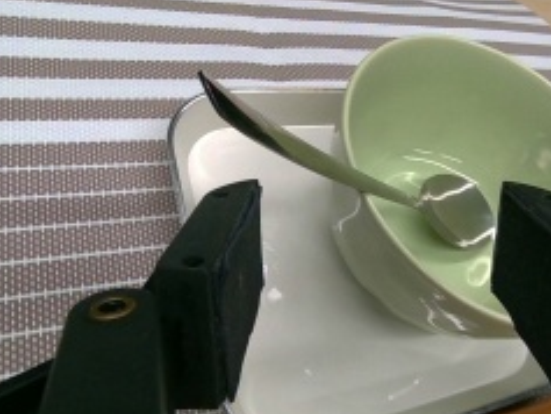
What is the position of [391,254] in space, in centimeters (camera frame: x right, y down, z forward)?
(3.4, 1.4, 14.2)

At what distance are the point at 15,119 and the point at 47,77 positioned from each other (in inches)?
0.98

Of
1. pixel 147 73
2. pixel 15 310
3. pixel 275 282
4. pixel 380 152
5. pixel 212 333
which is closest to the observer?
pixel 212 333

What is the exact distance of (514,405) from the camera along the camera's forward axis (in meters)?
0.179

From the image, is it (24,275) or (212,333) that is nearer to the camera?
(212,333)

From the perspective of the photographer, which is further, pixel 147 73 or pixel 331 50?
pixel 331 50

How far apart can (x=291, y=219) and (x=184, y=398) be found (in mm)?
134

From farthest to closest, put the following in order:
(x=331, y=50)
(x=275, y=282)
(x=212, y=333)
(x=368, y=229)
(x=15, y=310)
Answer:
(x=331, y=50) > (x=275, y=282) > (x=15, y=310) > (x=368, y=229) > (x=212, y=333)

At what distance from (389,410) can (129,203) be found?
0.125 meters

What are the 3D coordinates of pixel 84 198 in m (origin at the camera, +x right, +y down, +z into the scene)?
(-0.070, -0.003, 0.200)

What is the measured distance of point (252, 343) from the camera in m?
0.182

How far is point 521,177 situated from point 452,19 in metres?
0.147

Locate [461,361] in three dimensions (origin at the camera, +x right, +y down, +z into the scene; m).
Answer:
(0.075, 0.063, 0.194)

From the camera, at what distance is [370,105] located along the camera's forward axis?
0.194 meters

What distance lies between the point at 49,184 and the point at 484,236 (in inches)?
6.98

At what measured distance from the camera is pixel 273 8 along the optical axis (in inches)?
11.20

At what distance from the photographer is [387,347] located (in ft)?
0.623

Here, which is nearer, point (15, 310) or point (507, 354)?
point (15, 310)

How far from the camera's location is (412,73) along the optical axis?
7.76 inches

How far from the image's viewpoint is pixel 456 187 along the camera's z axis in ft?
0.713

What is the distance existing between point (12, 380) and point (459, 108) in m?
0.193

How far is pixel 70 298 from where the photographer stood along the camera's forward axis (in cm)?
18.0

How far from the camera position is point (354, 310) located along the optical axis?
19.5 centimetres
